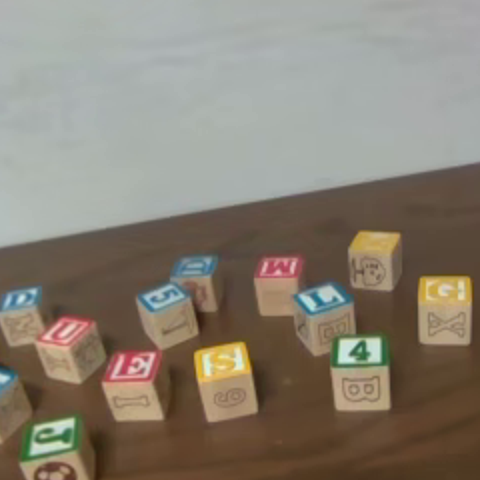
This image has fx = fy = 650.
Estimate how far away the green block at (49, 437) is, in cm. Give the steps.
True span ≈ 3.0 cm
Opposite edges: (23, 443), (80, 431)
Span in the image = sqrt((80 - 23)^2 + (443 - 431)^2) = 58 px
Distance = focal length * true span / span in the image = 650 * 3.0 / 58 = 33.6 cm
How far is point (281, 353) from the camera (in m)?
0.411
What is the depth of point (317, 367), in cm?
39.3
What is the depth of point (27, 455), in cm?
32.4
